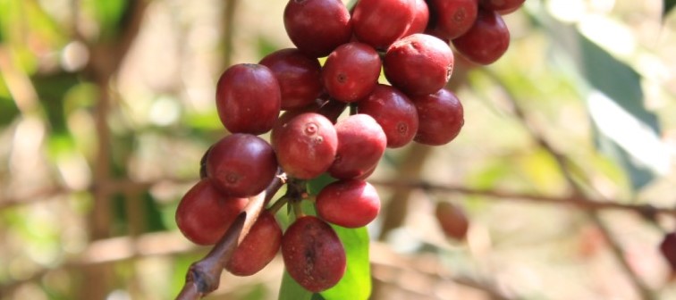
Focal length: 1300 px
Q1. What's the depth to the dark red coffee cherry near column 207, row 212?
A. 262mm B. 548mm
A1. A

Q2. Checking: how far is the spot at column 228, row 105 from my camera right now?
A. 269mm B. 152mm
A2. A

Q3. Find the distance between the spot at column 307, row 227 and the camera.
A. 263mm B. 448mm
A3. A

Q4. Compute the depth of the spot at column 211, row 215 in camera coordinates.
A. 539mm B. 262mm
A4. B

